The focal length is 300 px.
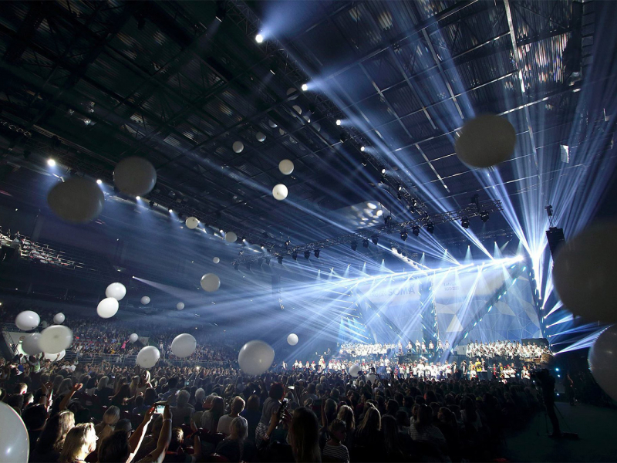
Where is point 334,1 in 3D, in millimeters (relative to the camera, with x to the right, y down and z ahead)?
(501, -4460, 5867)

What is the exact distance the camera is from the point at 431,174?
11234 mm

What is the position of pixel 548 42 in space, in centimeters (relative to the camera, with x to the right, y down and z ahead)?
(512, -402, 646)

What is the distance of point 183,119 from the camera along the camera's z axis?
8602 mm

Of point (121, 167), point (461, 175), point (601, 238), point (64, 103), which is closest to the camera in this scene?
point (601, 238)

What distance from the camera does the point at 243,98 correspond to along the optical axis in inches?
318

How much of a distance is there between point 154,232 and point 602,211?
19.8 metres

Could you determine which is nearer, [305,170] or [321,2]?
[321,2]

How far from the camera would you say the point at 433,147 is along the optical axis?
9828 millimetres

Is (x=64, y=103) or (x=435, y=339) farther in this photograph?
(x=435, y=339)

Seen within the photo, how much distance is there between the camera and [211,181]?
11.7 metres

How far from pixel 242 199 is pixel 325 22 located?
7.94 meters

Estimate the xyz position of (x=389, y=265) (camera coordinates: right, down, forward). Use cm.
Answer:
(546, 230, 2031)

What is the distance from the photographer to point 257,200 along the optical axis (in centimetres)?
1287

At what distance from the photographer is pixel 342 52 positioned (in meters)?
6.88

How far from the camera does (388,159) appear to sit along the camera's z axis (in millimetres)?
10125

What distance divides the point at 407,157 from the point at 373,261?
10892 millimetres

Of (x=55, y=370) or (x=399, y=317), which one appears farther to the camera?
(x=399, y=317)

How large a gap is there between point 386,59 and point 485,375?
14081 millimetres

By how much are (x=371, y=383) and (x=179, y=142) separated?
9450mm

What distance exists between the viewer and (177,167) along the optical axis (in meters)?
10.9

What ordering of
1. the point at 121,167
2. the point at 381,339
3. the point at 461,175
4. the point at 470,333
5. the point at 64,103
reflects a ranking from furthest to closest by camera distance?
the point at 381,339 → the point at 470,333 → the point at 461,175 → the point at 64,103 → the point at 121,167

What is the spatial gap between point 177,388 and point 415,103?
9.04 metres
